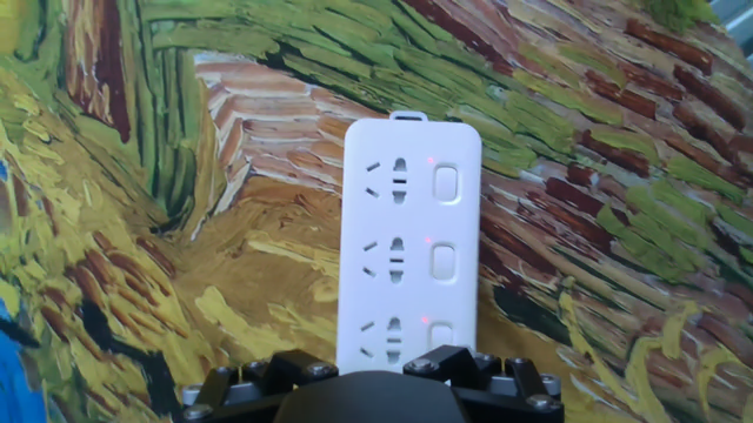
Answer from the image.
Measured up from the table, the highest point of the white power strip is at 29 mm.
